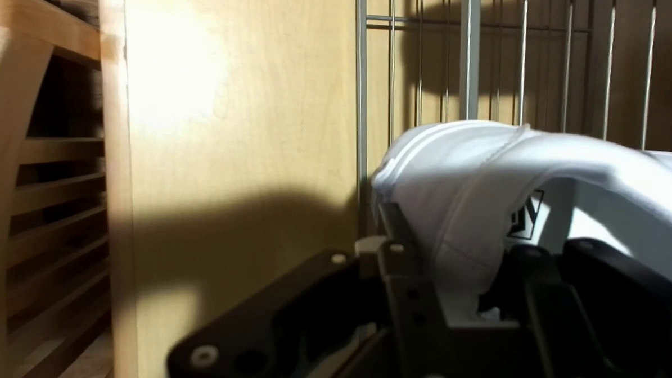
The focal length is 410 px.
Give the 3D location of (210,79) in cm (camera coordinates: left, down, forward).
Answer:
(12.5, -10.9, 41.0)

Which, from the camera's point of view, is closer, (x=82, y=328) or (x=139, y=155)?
(x=139, y=155)

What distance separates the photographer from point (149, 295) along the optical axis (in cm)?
41.9

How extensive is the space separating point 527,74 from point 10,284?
1.928 ft

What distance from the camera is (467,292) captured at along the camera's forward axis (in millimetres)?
107

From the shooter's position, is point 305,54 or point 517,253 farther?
point 305,54

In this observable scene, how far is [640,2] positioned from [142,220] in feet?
2.104

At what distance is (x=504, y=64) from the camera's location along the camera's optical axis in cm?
49.0

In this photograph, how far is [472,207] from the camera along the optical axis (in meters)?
0.128

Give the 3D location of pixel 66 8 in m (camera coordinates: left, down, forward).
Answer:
(0.682, -0.456, 1.032)

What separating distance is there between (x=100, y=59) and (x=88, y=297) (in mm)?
291

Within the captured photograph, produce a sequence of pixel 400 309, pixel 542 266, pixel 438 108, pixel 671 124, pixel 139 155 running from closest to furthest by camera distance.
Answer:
pixel 400 309 < pixel 542 266 < pixel 139 155 < pixel 438 108 < pixel 671 124

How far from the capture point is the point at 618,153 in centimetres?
13.3

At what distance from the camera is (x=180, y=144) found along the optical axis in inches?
16.13

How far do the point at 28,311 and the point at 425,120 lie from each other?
45.8 centimetres

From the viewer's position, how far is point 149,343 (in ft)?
1.395

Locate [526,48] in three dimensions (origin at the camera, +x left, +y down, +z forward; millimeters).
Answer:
(-227, -167, 492)

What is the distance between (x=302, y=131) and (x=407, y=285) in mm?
353

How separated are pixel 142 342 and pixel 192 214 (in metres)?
0.142

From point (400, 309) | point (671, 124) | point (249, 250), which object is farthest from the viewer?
point (671, 124)

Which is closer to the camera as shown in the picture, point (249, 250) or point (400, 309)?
point (400, 309)

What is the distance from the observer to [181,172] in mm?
413

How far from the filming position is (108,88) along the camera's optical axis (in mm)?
395
